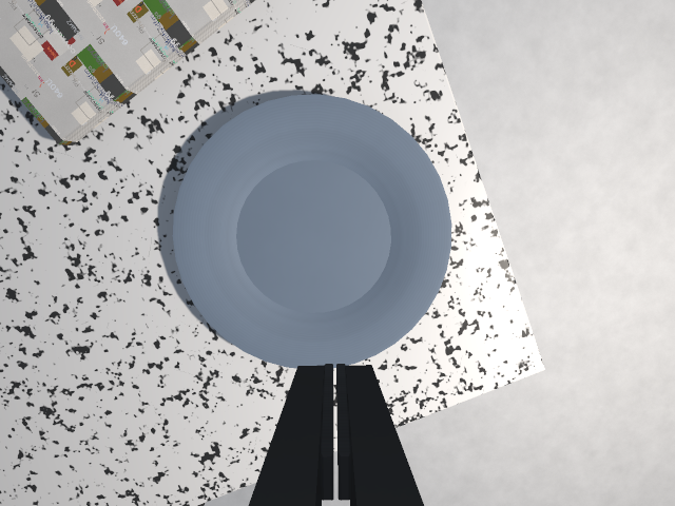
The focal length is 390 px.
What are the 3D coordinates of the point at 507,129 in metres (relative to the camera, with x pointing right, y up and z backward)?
(0.398, 0.290, -0.907)

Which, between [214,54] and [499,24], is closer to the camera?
[214,54]

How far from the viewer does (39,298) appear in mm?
340

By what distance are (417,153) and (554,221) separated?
796 millimetres

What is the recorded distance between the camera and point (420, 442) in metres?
1.06

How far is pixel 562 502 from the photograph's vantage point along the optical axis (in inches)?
43.97

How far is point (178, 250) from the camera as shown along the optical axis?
320 mm

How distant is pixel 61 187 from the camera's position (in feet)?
1.06

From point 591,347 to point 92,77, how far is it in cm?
118.7

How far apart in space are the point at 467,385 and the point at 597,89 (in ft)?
2.86

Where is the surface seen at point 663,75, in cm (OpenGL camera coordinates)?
(75.2, 40.9, -89.4)

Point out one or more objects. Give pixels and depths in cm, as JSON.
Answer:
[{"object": "plate", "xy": [312, 231], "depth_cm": 33.1}]

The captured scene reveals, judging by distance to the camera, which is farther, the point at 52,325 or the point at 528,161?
the point at 528,161

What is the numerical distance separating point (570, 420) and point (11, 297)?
124.7 centimetres

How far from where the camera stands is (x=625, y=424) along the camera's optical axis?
3.519 feet

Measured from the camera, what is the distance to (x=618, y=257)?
0.98 meters

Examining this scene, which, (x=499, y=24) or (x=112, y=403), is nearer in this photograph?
(x=112, y=403)

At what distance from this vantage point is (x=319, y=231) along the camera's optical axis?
332mm
